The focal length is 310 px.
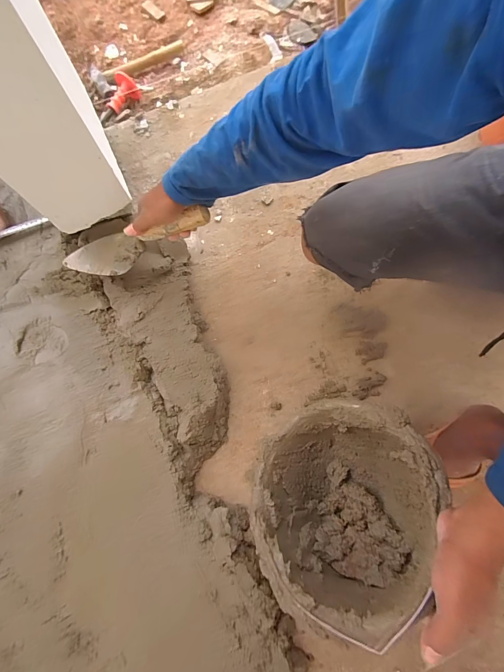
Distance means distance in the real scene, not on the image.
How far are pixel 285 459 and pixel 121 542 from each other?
30.2cm

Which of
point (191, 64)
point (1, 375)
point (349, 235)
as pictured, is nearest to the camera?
point (349, 235)

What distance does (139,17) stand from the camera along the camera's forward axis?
3.765 ft

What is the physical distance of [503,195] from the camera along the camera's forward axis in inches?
14.85

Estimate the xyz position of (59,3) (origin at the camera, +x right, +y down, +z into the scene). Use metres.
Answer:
(-0.761, -1.313, 1.234)

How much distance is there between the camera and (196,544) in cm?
50.5

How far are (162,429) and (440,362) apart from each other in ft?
1.782

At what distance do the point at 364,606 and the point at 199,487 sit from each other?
306 mm

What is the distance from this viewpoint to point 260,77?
0.796 m

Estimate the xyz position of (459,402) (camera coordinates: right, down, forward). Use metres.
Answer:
(0.397, 0.127, 0.598)

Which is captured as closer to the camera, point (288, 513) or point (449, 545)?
point (449, 545)

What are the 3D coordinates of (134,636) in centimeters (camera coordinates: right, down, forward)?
(-17.9, 45.9, 47.6)

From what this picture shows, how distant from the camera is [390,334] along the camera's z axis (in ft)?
2.059

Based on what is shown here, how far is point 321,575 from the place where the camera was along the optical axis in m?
0.417

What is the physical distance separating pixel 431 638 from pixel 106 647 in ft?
1.560

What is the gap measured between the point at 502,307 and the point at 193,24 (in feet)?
4.523

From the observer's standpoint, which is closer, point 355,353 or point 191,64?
point 355,353

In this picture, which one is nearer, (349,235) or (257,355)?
(349,235)

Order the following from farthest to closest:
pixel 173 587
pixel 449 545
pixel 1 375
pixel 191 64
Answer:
1. pixel 191 64
2. pixel 1 375
3. pixel 173 587
4. pixel 449 545

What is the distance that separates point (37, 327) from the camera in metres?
0.603

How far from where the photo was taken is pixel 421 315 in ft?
2.093

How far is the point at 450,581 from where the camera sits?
27.5 centimetres

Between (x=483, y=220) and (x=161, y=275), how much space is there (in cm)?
52.2
